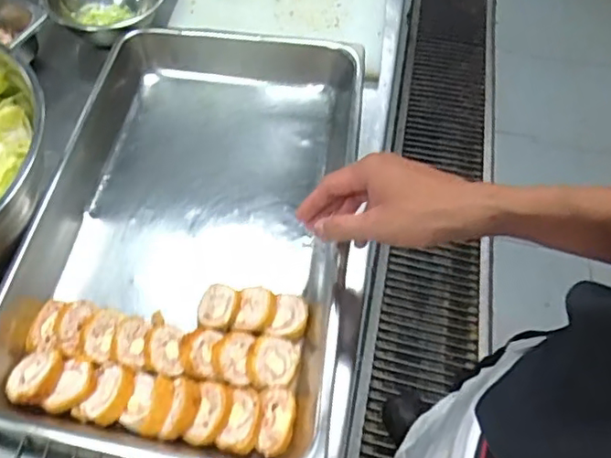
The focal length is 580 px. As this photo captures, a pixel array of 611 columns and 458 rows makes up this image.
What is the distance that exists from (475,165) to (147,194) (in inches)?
61.25

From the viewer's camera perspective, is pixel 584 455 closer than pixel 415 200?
Yes

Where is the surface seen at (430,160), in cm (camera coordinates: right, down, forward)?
(41.3, -23.6, 203.7)

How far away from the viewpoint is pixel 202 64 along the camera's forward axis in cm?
75.6

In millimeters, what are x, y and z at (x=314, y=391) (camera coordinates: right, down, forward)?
(5, 146, 534)

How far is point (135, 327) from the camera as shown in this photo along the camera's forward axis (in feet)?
1.800

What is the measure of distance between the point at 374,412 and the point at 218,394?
1012 mm

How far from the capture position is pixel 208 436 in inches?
19.73

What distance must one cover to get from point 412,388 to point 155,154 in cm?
105.3

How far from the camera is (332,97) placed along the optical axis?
759mm

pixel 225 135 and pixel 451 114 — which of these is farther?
pixel 451 114

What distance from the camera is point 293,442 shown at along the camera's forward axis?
1.675 feet

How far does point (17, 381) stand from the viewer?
50.7 centimetres

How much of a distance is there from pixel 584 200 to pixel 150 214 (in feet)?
1.408

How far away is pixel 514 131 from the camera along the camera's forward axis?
209.7 cm

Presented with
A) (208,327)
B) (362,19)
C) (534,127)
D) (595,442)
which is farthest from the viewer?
(534,127)

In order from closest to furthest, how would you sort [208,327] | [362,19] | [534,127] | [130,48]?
[208,327], [130,48], [362,19], [534,127]

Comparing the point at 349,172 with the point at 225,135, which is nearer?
the point at 349,172

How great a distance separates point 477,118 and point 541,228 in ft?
5.828

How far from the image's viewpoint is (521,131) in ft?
6.906

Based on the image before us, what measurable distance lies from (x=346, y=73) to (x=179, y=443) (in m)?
0.484

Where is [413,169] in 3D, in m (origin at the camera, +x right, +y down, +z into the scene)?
(0.083, -0.047, 0.468)

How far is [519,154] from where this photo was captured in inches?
81.09
